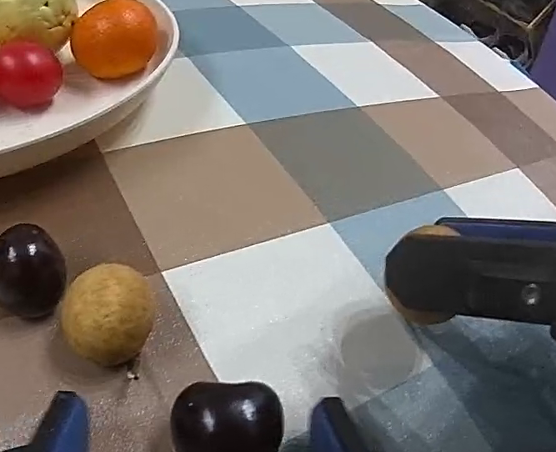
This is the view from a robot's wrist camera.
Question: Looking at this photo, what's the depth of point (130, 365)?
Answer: 0.134 m

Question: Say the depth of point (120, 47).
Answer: 0.206 m

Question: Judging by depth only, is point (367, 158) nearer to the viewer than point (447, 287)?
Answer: no

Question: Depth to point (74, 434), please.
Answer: 0.097 m

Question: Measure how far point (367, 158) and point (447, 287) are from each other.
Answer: 0.111 m

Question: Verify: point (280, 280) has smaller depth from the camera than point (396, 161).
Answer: yes

